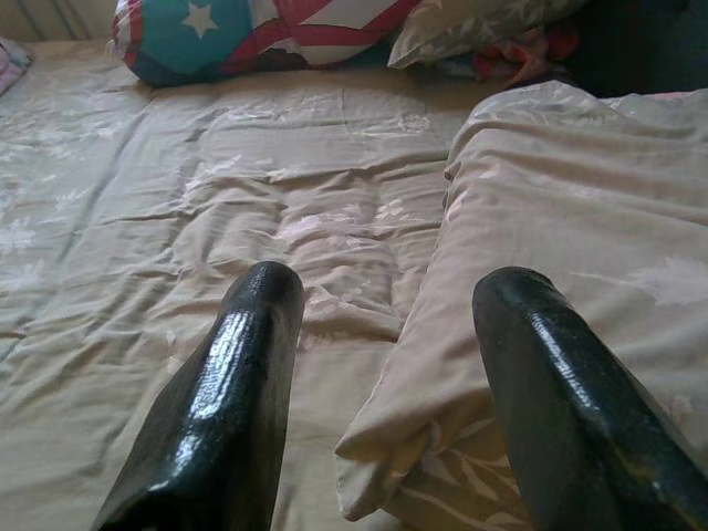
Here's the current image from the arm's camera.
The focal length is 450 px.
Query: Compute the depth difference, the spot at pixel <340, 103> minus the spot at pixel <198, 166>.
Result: Close to 14.0 centimeters.
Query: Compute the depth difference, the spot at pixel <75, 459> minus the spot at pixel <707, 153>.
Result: Close to -8.1 centimeters.
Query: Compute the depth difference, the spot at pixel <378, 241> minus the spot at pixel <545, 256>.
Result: Close to 20.9 centimeters.
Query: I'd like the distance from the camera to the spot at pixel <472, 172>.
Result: Close to 53.2 centimeters.
